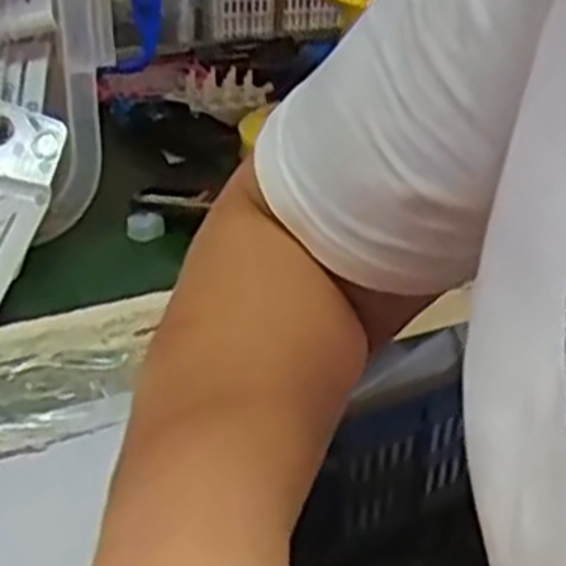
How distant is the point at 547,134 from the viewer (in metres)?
0.271

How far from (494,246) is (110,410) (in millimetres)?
272

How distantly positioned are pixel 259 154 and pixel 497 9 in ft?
0.403

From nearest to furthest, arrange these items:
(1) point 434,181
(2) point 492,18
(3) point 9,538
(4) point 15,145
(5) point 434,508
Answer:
(2) point 492,18 → (1) point 434,181 → (3) point 9,538 → (4) point 15,145 → (5) point 434,508

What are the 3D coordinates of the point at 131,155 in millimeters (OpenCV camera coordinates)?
(-125, -105, 803)

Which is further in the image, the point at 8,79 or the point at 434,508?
the point at 434,508

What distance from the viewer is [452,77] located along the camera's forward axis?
0.307m

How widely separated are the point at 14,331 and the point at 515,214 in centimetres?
34.4

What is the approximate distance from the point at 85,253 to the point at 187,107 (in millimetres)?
274

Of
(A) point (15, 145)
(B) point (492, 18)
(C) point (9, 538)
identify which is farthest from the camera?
(A) point (15, 145)

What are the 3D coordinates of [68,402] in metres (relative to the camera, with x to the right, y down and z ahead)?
(-0.112, 0.062, 0.506)

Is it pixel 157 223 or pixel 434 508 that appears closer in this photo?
pixel 157 223

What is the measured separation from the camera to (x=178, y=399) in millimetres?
305

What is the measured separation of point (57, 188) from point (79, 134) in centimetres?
3.8

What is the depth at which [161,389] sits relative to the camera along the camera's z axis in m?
0.311

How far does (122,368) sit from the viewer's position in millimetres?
523

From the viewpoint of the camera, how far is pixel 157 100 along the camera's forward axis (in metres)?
0.905

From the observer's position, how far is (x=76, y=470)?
18.14 inches

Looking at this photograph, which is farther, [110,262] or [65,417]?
[110,262]

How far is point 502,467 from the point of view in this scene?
0.912 ft

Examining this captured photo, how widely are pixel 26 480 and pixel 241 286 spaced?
17.8 centimetres

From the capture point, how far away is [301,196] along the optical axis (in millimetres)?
360

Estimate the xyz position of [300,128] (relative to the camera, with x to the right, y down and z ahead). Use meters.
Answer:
(0.007, -0.059, 0.372)
